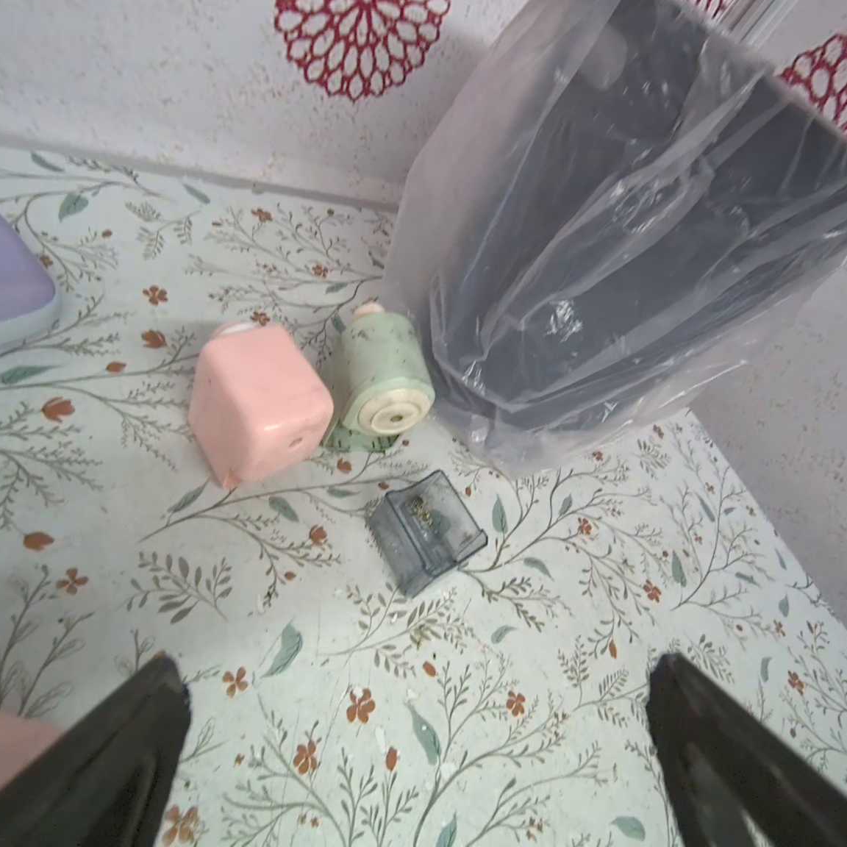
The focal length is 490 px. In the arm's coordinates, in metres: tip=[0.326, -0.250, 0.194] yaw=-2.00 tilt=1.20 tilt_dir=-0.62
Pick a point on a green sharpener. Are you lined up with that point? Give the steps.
Green sharpener: at (381, 373)
Spot straight below the gripper: (249, 771)
Offset right in the picture ≈ 0.024 m
Offset up in the picture ≈ 0.179 m
Picture right, in the arm's axes = (cos(yaw), sin(yaw)) = (cos(-2.00), sin(-2.00)) = (-0.416, -0.909)
Picture up, in the arm's axes = (-sin(yaw), cos(yaw)) = (0.909, -0.416)
Move = offset right × picture right + offset up × picture up = 0.024 × (-0.416, -0.909) + 0.179 × (0.909, -0.416) = (0.153, -0.096) m
Target = tip + move = (0.326, -0.250) + (0.153, -0.096) = (0.479, -0.346) m
Length of the move = √(0.153² + (-0.096)²) = 0.181 m
Lined up (within 0.02 m)? 0.181 ≥ 0.02, so no
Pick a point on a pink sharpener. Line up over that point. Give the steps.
Pink sharpener: at (259, 407)
Spot straight below the gripper: (249, 771)
Offset right in the picture ≈ -0.039 m (measured in the arm's xy plane; from this camera angle, the point appears right of the landing spot)
Offset up in the picture ≈ 0.135 m
Picture right, in the arm's axes = (cos(yaw), sin(yaw)) = (cos(-2.00), sin(-2.00)) = (-0.416, -0.909)
Picture up, in the arm's axes = (-sin(yaw), cos(yaw)) = (0.909, -0.416)
Move = offset right × picture right + offset up × picture up = -0.039 × (-0.416, -0.909) + 0.135 × (0.909, -0.416) = (0.139, -0.021) m
Target = tip + move = (0.326, -0.250) + (0.139, -0.021) = (0.465, -0.271) m
Length of the move = √(0.139² + (-0.021)²) = 0.141 m
Lined up before the move (within 0.02 m)? 0.141 ≥ 0.02, so no
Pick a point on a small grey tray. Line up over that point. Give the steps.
Small grey tray: at (425, 530)
Spot straight below the gripper: (249, 771)
Offset right in the picture ≈ 0.085 m
Offset up in the picture ≈ 0.126 m
Picture right, in the arm's axes = (cos(yaw), sin(yaw)) = (cos(-2.00), sin(-2.00)) = (-0.416, -0.909)
Picture up, in the arm's axes = (-sin(yaw), cos(yaw)) = (0.909, -0.416)
Move = offset right × picture right + offset up × picture up = 0.085 × (-0.416, -0.909) + 0.126 × (0.909, -0.416) = (0.079, -0.130) m
Target = tip + move = (0.326, -0.250) + (0.079, -0.130) = (0.405, -0.380) m
Length of the move = √(0.079² + (-0.130)²) = 0.152 m
Lined up before the move (within 0.02 m)? 0.152 ≥ 0.02, so no
